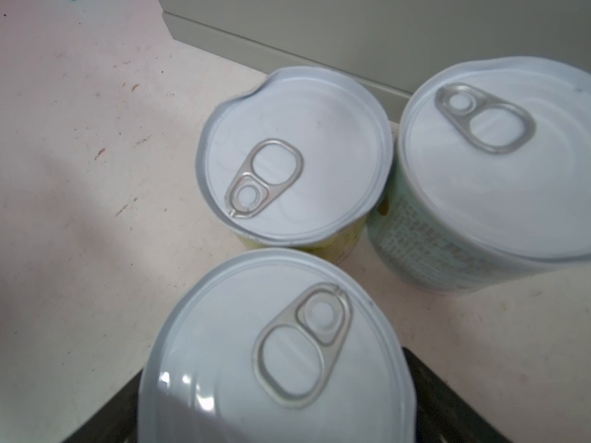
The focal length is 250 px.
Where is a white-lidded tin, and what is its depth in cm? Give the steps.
Location: (277, 360)
Edge pixels: (154, 345), (399, 345)
Apparent size = 399 − 154 = 245 px
Physical size ≈ 7.2 cm
Distance = focal length × physical size ÷ apparent size = 250 × 7.2 ÷ 245 = 7.3 cm
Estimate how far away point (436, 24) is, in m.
0.112
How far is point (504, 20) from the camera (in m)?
0.098
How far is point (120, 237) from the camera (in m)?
0.164
